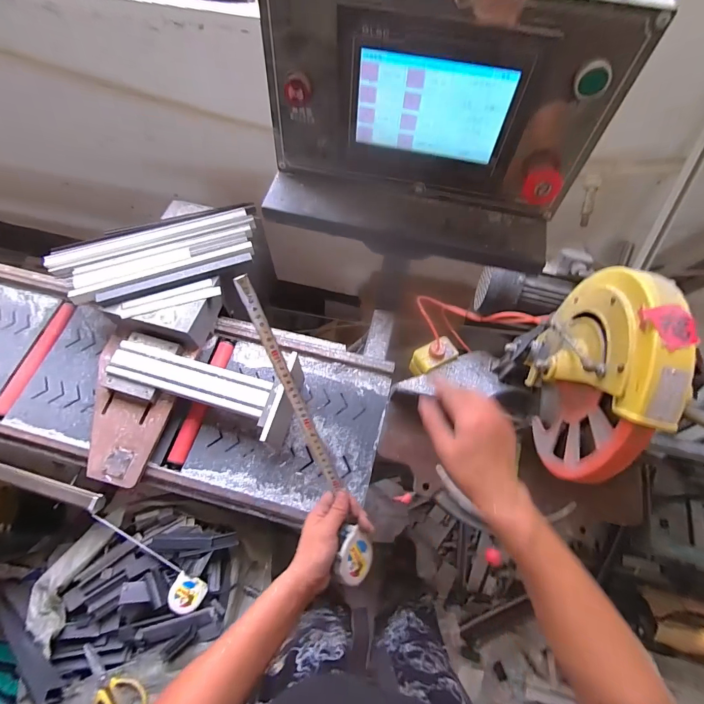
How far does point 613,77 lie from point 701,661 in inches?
68.08

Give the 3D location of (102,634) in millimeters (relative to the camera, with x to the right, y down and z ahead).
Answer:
(-509, 576, 738)

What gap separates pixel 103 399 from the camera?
2.685 feet

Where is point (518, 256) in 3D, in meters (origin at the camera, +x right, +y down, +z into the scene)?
(0.199, -0.114, 0.432)

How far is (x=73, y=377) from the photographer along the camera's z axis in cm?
89.5

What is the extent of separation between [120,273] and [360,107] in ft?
2.52

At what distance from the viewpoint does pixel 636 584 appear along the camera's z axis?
1.22 m

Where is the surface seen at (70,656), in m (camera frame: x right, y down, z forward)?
(-0.541, 0.583, 0.694)

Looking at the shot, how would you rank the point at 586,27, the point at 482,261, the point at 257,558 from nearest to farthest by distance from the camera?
the point at 586,27 → the point at 482,261 → the point at 257,558

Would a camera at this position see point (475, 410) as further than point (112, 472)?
No

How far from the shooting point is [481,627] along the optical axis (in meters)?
1.25

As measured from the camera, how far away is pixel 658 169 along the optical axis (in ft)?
2.66

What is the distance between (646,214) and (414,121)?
85.3 centimetres

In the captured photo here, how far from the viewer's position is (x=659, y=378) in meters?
0.41

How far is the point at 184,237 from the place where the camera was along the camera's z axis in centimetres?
92.9

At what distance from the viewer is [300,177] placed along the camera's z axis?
482 mm

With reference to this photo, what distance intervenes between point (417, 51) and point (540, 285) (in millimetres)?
564

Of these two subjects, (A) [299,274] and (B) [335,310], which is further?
(B) [335,310]

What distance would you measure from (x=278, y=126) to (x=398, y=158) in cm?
15.2

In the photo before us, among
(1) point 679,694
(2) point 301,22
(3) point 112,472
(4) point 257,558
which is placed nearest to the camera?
(2) point 301,22

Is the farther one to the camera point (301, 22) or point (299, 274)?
point (299, 274)

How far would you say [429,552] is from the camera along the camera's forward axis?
1314mm

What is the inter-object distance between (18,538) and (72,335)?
0.76 meters
